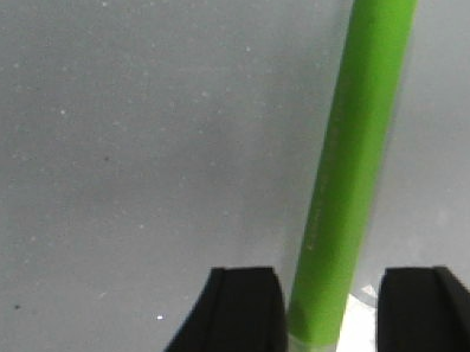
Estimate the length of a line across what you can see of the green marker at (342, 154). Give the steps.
Actual size ~ 1.5 cm
Edge pixels: (323, 150), (380, 162)
Size in pixels = sqrt((380 - 323)**2 + (162 - 150)**2) = 58 px
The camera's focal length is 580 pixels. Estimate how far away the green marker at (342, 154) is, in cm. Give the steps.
Distance from the camera = focal length * actual size / size in pixels = 580 * 1.5 / 58 = 15.0 cm
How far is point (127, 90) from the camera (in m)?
0.152
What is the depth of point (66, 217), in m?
0.153
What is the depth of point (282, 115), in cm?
15.7
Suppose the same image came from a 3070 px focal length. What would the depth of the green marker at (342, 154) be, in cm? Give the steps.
Distance from the camera = focal length * actual size / size in pixels = 3070 * 1.5 / 58 = 79.4 cm
